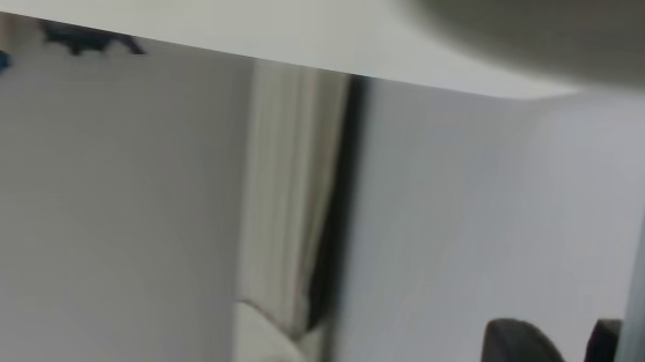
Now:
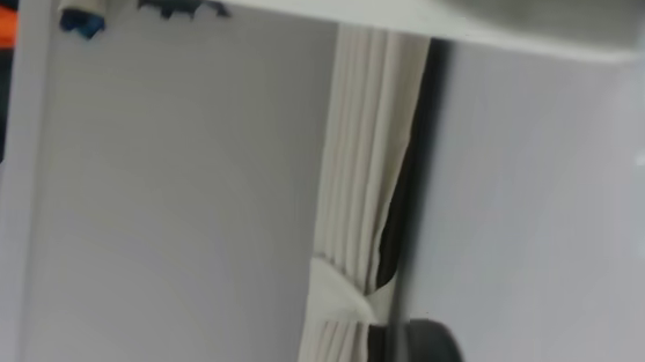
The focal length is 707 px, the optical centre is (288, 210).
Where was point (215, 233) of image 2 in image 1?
[134, 279]
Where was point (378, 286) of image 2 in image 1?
[307, 331]
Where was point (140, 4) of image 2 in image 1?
[48, 40]
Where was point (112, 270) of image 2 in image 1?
[20, 324]
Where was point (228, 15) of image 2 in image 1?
[142, 53]
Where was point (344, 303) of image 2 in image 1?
[273, 350]
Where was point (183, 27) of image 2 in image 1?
[93, 65]
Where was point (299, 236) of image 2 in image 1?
[222, 280]
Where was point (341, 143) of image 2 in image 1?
[264, 184]
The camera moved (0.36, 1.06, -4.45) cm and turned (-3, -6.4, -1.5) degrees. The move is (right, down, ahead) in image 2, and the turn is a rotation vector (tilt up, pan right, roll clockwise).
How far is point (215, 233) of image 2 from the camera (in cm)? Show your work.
In image 1: (134, 279)
Lens distortion: small
With the camera's turn undone = (134, 279) rotated by (3, 6.4, 1.5) degrees = (214, 238)
Parallax in y = 238 − 233 = 5 px, too small to triangulate
Depth by eye ≈ 142.7 cm
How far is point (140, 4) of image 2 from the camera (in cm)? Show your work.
In image 1: (48, 40)
Lens distortion: small
With the camera's turn undone = (48, 40) rotated by (3, 6.4, 1.5) degrees = (135, 1)
Parallax in x = 135 − 140 = -5 px, too small to triangulate
Depth by eye ≈ 133.4 cm
